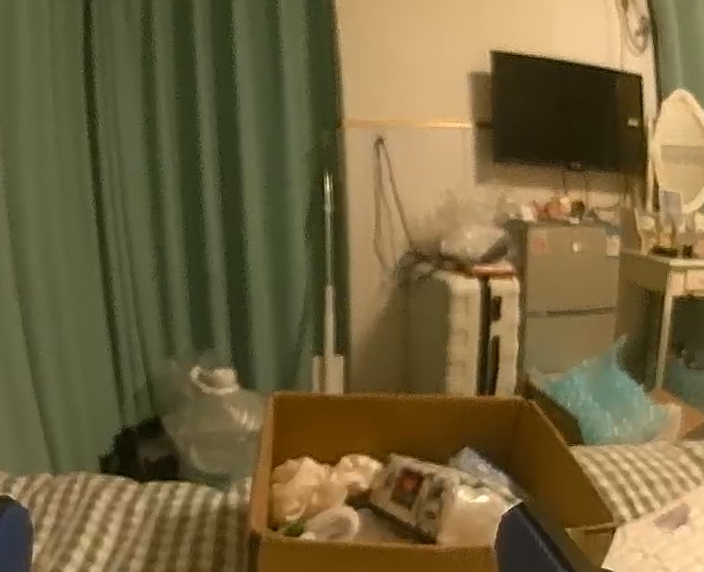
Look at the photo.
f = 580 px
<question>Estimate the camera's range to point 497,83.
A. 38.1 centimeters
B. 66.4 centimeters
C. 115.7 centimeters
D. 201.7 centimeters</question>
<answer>D</answer>
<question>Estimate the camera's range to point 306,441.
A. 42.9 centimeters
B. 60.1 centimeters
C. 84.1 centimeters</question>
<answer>A</answer>
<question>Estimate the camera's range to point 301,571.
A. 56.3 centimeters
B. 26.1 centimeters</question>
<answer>B</answer>
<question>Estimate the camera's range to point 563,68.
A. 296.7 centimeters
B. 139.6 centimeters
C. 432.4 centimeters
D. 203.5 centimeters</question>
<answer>D</answer>
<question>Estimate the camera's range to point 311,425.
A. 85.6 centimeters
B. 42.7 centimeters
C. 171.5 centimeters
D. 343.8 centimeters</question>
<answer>B</answer>
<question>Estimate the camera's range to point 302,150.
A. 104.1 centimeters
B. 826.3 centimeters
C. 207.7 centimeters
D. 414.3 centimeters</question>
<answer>C</answer>
